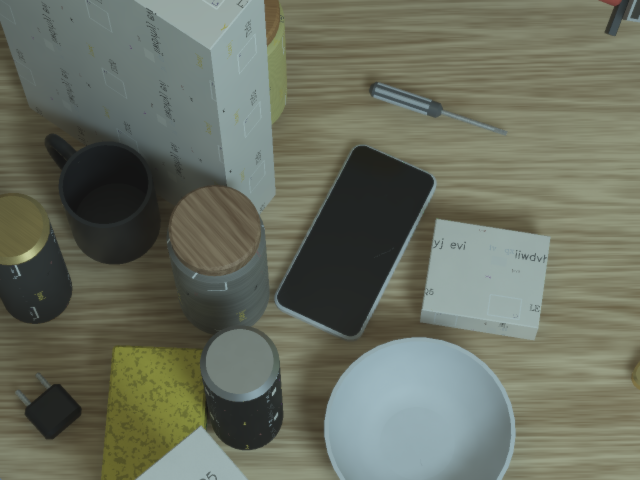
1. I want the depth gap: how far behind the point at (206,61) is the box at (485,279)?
I'd say 0.24 metres.
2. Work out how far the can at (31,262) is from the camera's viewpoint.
Close to 1.29 metres.
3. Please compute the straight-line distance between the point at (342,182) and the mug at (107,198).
approx 0.18 metres
